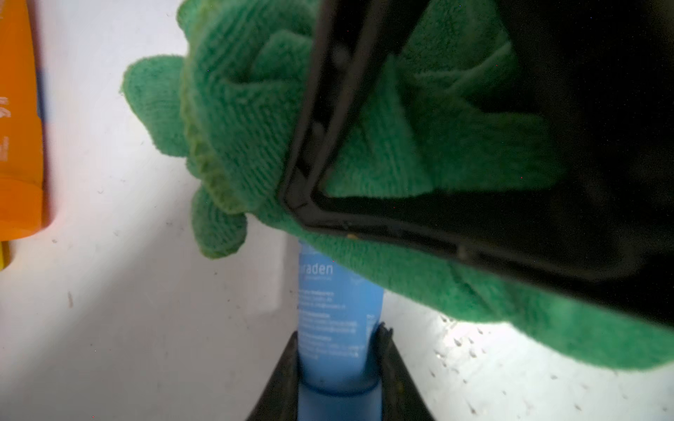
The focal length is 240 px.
Q: Between the point at (481, 387) and the point at (159, 282), which is nearer the lens? Reply in plain English.
A: The point at (481, 387).
Q: Depth to the point at (134, 207), please. [mm] Reply in plain English.
A: The point at (134, 207) sits about 119 mm away.
Q: How far into the scene is the point at (241, 309), counting from the camera (mm)? Reply in plain English.
A: Depth: 107 mm.
